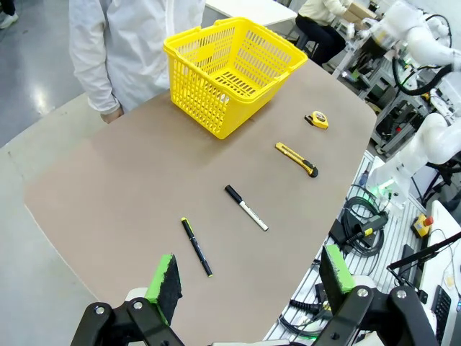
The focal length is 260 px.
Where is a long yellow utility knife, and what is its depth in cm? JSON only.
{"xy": [312, 172], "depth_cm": 71.3}
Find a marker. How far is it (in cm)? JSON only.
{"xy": [229, 190], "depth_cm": 60.3}
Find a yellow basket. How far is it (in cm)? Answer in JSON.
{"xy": [229, 66], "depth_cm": 83.0}
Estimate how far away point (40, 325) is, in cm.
96.1
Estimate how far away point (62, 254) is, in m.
0.426
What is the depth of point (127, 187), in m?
0.538
